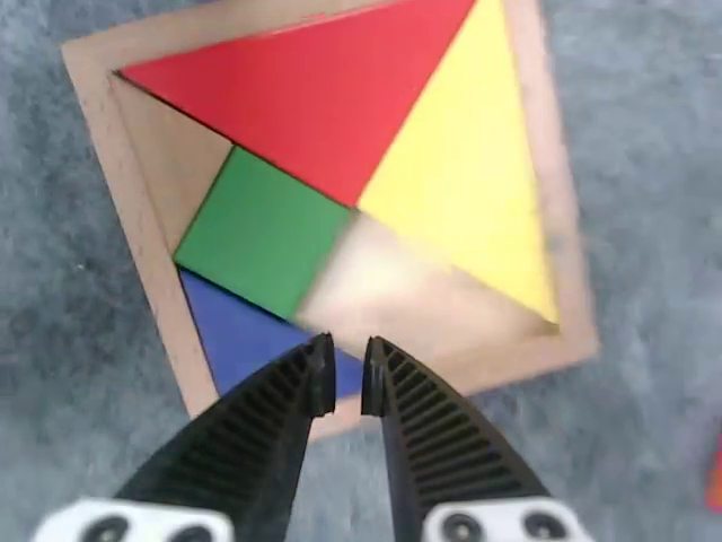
[request] distance the surface at (228, 107) and the yellow triangle at (463, 169)
I need it in cm.
[reply] approx. 6.4 centimetres
[request] how far is the green square at (261, 232) from the red triangle at (306, 92) in real life
I need it in cm.
[reply] approx. 3.8 centimetres
[request] What's the distance from my viewpoint to the red triangle at (306, 92), in cm?
[reply] approx. 13.2 centimetres
[request] Tell me the distance from the camera to the yellow triangle at (463, 169). I need it in cm.
[reply] approx. 14.0 centimetres
[request] Tell me which of the surface at (548, 311) and the surface at (228, 107) is more distant from the lens.
[reply] the surface at (548, 311)
[request] how far away is the surface at (651, 87) from the camera in this shot
I need it in cm.
[reply] approx. 15.0 centimetres
[request] How far does the green square at (261, 232) lie from the point of view of this shot, in cm?
[reply] approx. 13.7 centimetres
[request] What's the camera's distance to the surface at (645, 198), in cm?
[reply] approx. 15.6 centimetres
